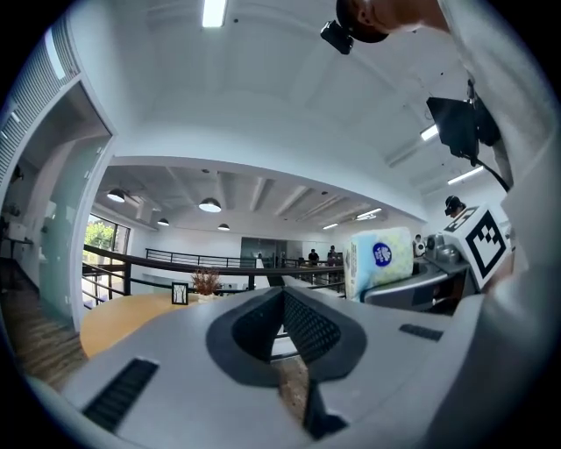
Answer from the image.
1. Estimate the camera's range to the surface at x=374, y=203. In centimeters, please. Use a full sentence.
The camera sees the surface at x=374, y=203 at a depth of 190.3cm.
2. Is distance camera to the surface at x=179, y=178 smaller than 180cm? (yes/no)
No.
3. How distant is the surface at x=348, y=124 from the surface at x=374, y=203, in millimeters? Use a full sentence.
Going straight from the surface at x=374, y=203 to the surface at x=348, y=124 covers 1537mm.
